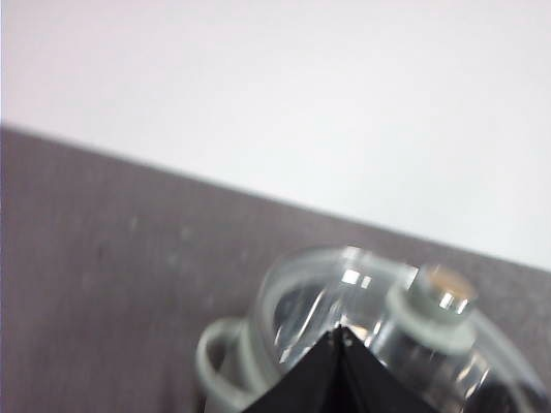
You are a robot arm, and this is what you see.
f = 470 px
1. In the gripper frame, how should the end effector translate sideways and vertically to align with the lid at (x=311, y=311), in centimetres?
Go 2.3 cm left and 12.0 cm down.
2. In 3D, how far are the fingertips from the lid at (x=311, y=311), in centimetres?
27.2 cm from the fingertips.
